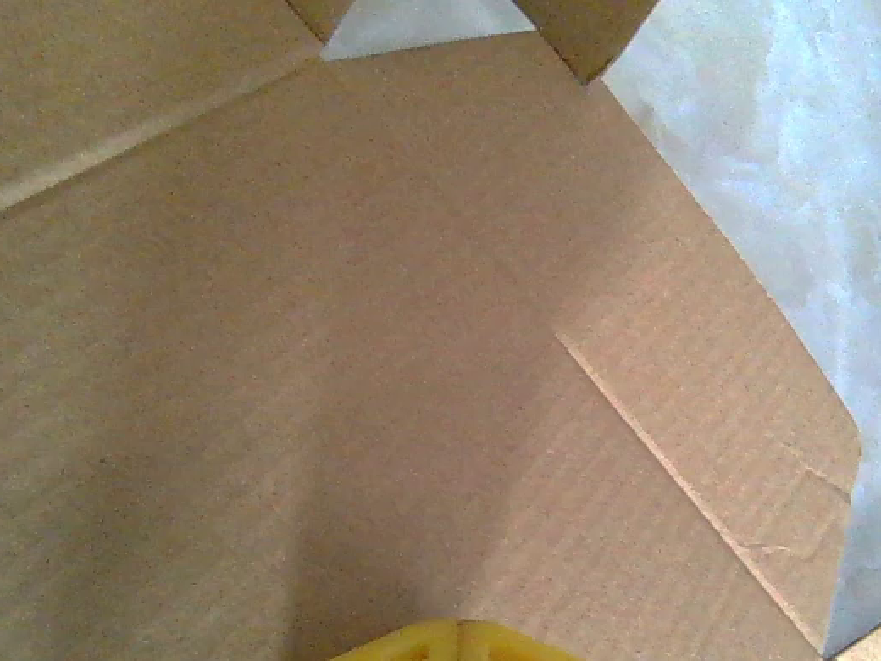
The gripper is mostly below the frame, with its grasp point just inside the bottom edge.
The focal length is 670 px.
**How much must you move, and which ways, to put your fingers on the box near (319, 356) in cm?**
Left 2.2 cm, up 3.4 cm, forward 2.9 cm

